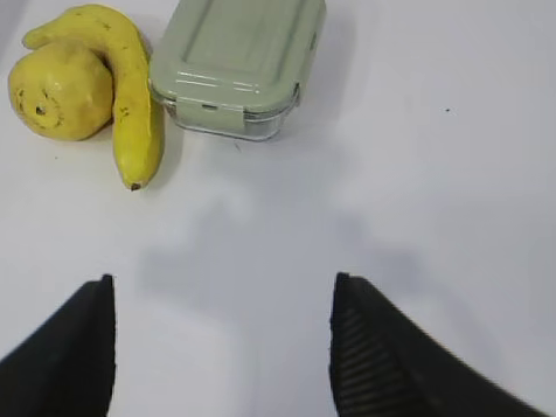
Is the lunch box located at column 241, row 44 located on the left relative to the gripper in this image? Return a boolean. False
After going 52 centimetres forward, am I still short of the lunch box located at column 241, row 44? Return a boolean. False
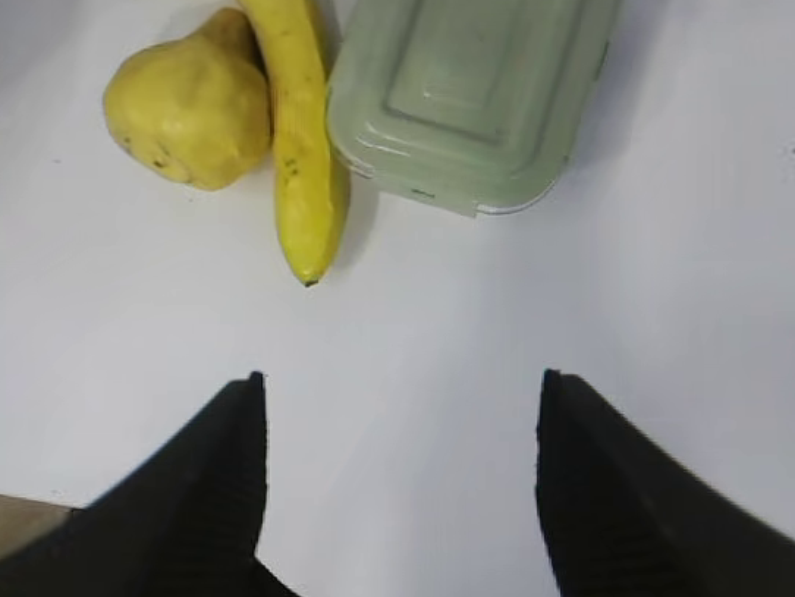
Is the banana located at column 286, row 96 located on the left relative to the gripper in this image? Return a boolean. True
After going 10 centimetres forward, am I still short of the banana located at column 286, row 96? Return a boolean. True
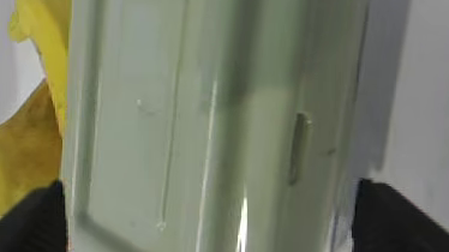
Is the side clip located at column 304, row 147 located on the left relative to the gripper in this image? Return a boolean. False
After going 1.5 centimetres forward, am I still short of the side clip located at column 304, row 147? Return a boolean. True
